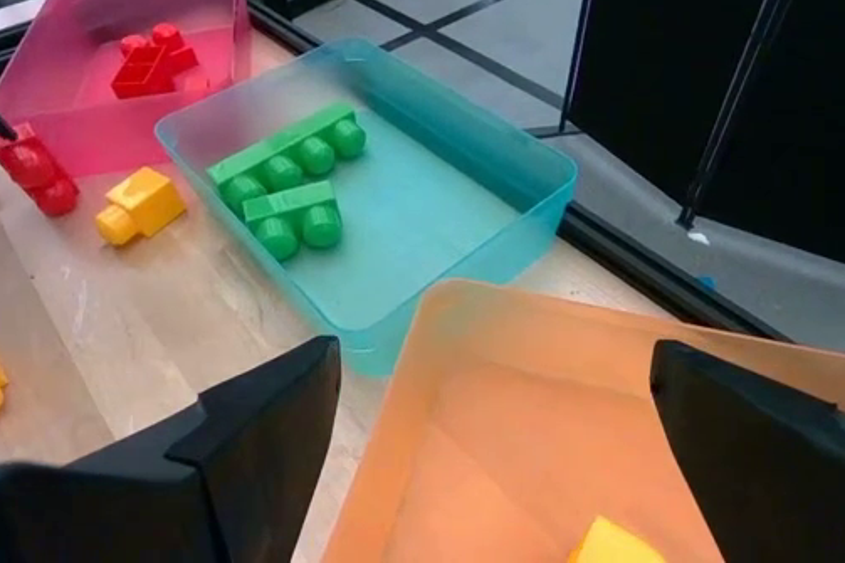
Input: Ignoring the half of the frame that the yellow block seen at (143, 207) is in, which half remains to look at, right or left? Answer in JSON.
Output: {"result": "right"}
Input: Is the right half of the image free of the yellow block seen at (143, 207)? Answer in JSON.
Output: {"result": "yes"}
